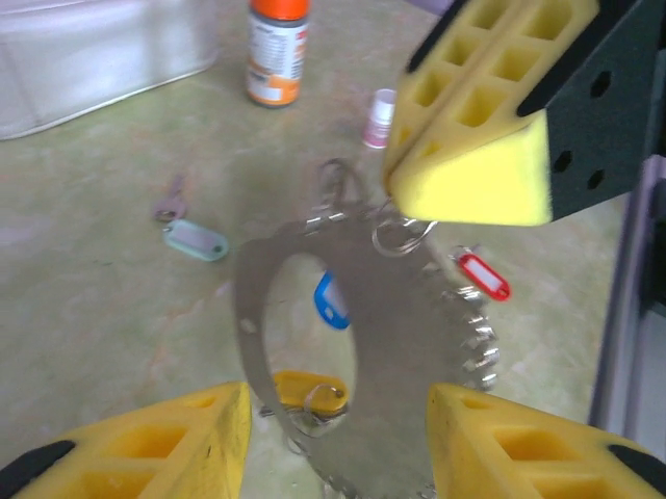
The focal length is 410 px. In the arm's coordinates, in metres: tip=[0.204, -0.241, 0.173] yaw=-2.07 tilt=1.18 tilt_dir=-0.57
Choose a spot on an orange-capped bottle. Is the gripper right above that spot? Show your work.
Orange-capped bottle: pixel (278, 21)
Where the gripper would land: (286, 484)
Error right in the picture ≈ -0.044 m
Error up in the picture ≈ 0.329 m
Picture right, in the arm's axes = (cos(yaw), sin(yaw)) = (cos(-2.07), sin(-2.07)) = (-0.479, -0.878)
Picture up, in the arm's axes = (-sin(yaw), cos(yaw)) = (0.878, -0.479)
Move = error right × picture right + error up × picture up = -0.044 × (-0.479, -0.878) + 0.329 × (0.878, -0.479) = (0.310, -0.119) m
New position = tip + move = (0.204, -0.241) + (0.310, -0.119) = (0.514, -0.360) m
Distance to move = √(0.310² + (-0.119)²) = 0.332 m
Lined up (within 0.02 m)? 0.332 ≥ 0.02, so no
